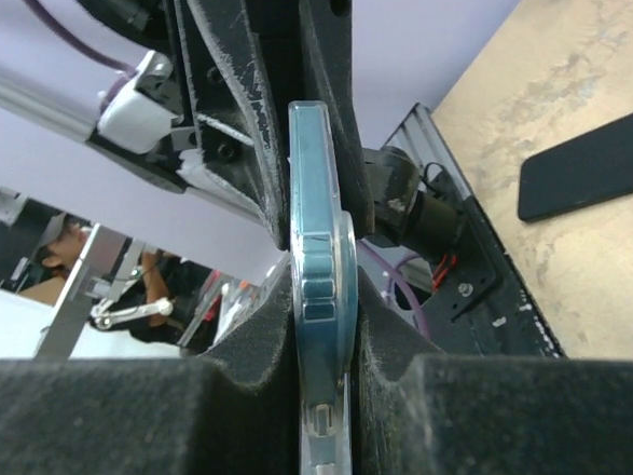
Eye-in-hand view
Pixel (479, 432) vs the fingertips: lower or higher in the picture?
lower
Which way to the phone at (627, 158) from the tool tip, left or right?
right
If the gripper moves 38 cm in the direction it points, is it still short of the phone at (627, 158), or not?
no
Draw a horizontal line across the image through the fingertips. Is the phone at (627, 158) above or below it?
above
